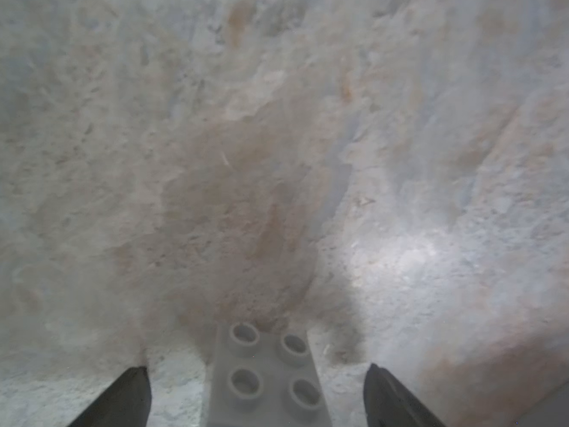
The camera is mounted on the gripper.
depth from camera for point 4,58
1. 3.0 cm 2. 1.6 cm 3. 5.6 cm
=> 3.
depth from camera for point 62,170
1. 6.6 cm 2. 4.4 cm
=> 1.
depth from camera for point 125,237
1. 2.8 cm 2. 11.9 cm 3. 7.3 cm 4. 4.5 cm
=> 3.
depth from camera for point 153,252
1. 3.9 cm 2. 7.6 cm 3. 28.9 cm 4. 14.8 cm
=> 2.
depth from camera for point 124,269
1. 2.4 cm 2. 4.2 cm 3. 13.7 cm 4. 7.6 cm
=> 4.
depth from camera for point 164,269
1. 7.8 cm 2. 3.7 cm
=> 1.
